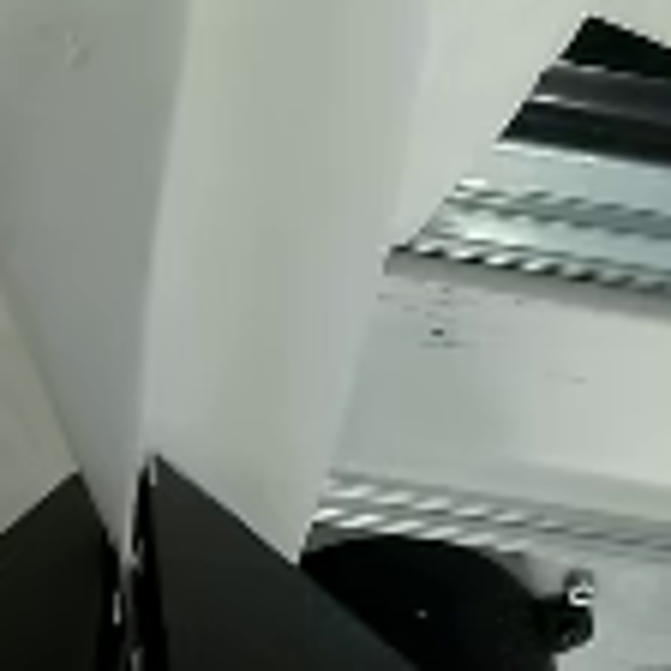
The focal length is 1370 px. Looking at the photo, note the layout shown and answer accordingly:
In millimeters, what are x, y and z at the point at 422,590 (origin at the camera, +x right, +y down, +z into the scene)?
(27, 82, 449)

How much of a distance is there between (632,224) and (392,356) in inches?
3.10

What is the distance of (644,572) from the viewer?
477 millimetres

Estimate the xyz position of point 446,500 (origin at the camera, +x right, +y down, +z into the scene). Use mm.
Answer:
(35, 54, 457)

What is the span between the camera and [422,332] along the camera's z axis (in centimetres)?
42.6

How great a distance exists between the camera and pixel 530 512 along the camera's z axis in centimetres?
46.1

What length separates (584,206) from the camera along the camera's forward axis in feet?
1.351

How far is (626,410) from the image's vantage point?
1.463ft

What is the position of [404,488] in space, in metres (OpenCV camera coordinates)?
(0.022, 0.050, 0.454)

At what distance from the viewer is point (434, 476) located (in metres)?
0.453

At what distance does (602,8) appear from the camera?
38.4 cm

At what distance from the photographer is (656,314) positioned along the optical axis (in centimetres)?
43.0

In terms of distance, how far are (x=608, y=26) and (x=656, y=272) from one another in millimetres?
77

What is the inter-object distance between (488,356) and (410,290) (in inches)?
1.34

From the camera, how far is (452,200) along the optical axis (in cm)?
40.8

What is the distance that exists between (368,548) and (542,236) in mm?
119

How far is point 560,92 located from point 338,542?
0.536 feet

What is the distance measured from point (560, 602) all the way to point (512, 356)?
0.096 m
